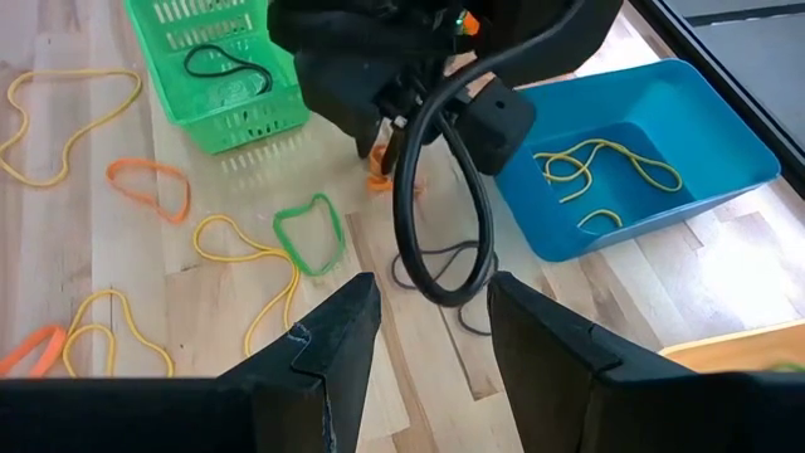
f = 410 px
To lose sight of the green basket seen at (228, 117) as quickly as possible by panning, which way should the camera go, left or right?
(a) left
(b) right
b
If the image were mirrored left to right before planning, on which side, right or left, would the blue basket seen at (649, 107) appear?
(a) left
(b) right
a
